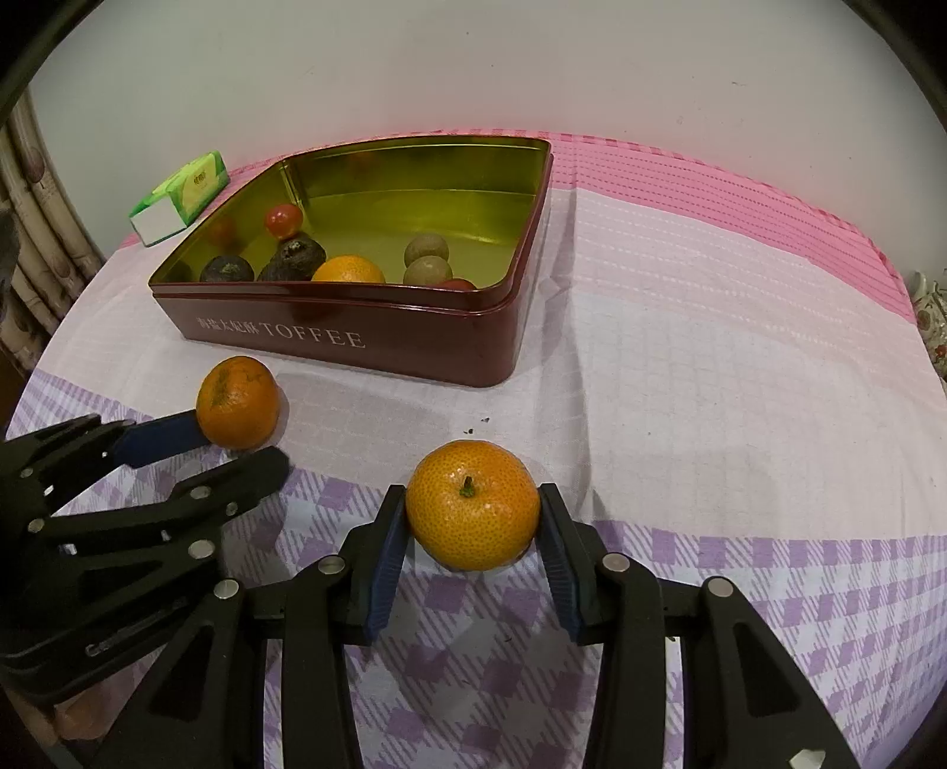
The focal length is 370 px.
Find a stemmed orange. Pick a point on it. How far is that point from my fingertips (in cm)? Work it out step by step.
Where the fingertips would meet: pixel (473, 502), depth ≈ 12.9 cm
Stemmed orange: pixel (472, 511), depth ≈ 9.7 cm
Forward = object depth - fingertip depth = 9.7 - 12.9 = -3.2 cm
Right of the fingertips ≈ -0.1 cm
Down from the fingertips ≈ -0.6 cm
Distance = √(forward² + right² + down²) = √((-3.2)² + (-0.1)² + (-0.6)²) = 3.3 cm
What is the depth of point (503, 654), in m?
0.101
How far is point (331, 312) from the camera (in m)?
0.138
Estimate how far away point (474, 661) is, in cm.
10.0
